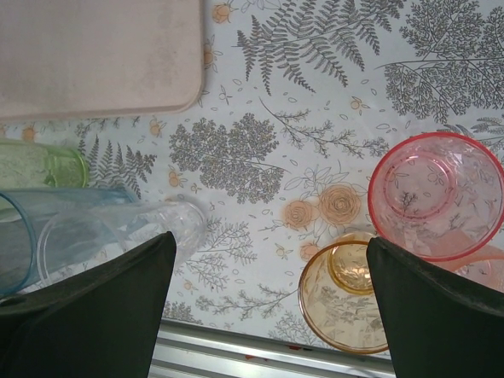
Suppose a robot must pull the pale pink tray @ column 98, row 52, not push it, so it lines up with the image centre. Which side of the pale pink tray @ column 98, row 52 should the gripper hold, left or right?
Right
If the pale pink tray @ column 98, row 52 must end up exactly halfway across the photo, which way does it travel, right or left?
Right
